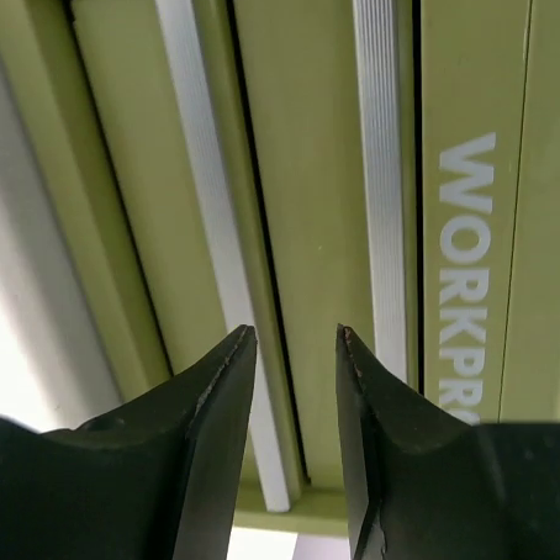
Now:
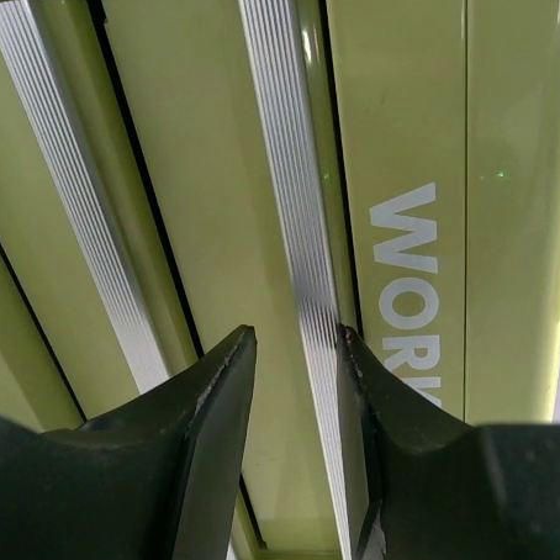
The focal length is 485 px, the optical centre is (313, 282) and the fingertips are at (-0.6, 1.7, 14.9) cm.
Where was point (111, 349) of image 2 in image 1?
[204, 286]
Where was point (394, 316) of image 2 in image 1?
[451, 250]
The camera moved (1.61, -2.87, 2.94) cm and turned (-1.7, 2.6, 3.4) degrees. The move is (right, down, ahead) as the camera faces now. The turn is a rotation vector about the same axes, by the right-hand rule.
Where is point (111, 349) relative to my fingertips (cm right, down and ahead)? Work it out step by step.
In image 1: (204, 286)
Lens distortion: small
With the camera's turn undone = (204, 286) rotated by (1.7, -2.6, -3.4) degrees = (181, 279)
Parallax in x = 181 - 111 = 70 px
Pixels from centre = 181 - 313 = -132 px
Depth = (focal length · move right - pixels from centre · move ahead) / parallax = (485 · 1.61 - (-132) · 2.94) / 70 = (780.85 - (-388.08)) / 70 = 1168.93 / 70 = 16.7 cm
Right of the camera = (x - centre x) · depth / focal length = (111 - 313) · 16.7 / 485 = -7.0 cm
Down from the camera = (y - centre y) · depth / focal length = (349 - 282) · 16.7 / 485 = 2.3 cm
Offset = (right, down, depth) - fingertips = (-7.0, 2.3, 16.7) - (-0.6, 1.7, 14.9) = (-6.4, 0.6, 1.8) cm
Between the fingers? no
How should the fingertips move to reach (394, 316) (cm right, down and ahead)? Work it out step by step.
In image 1: (451, 250)
Lens distortion: small
With the camera's turn undone = (451, 250) rotated by (1.7, -2.6, -3.4) degrees = (425, 229)
Parallax in y = 229 - 316 = -87 px
Pixels from centre = 229 - 282 = -53 px
Depth = (focal length · move down - pixels from centre · move ahead) / parallax = (485 · (-2.87) - (-53) · 2.94) / (-87) = (-1391.95 - (-155.82)) / (-87) = -1236.13 / (-87) = 14.2 cm
Right of the camera = (x - centre x) · depth / focal length = (394 - 313) · 14.2 / 485 = 2.4 cm
Down from the camera = (y - centre y) · depth / focal length = (316 - 282) · 14.2 / 485 = 1.0 cm
Offset = (right, down, depth) - fingertips = (2.4, 1.0, 14.2) - (-0.6, 1.7, 14.9) = (3.0, -0.7, -0.7) cm
Between the fingers? maybe
